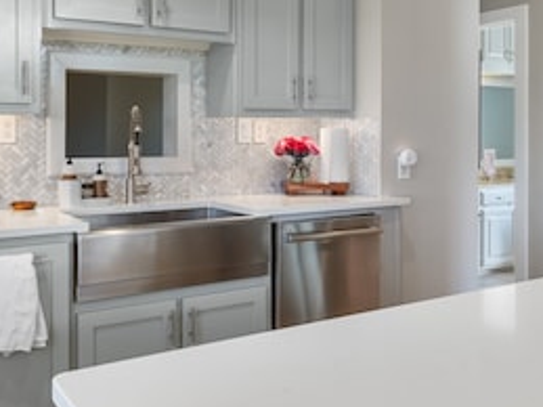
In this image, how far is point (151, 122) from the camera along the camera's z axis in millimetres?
3092

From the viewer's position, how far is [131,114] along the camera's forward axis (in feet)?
9.77

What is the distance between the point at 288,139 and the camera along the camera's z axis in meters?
3.34

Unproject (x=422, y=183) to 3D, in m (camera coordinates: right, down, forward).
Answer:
(0.79, -0.12, 3.46)

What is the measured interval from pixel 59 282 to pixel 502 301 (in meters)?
1.53

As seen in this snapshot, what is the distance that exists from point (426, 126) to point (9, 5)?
2.20 metres

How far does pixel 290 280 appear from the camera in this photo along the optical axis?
9.28 ft

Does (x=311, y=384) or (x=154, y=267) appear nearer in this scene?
(x=311, y=384)

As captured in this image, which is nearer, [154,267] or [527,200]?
[154,267]

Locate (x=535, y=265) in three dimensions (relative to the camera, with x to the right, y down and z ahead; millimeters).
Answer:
(1840, 409, 4727)

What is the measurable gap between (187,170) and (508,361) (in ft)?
7.58

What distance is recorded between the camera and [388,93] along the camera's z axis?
3293 millimetres

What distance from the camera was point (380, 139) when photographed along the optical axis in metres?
3.28

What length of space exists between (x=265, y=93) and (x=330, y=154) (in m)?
0.49

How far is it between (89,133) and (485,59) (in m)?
3.74

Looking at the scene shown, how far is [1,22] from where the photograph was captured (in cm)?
232

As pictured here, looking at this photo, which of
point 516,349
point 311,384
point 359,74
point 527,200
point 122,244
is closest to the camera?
point 311,384

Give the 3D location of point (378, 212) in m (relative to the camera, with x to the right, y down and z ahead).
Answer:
(0.50, 0.03, 3.13)

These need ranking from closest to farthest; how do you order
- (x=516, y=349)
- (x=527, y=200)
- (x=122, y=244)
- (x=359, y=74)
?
(x=516, y=349)
(x=122, y=244)
(x=359, y=74)
(x=527, y=200)

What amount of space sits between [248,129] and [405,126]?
2.70ft

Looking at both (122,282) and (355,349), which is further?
(122,282)

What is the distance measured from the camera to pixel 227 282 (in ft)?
8.66

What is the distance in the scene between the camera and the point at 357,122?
135 inches
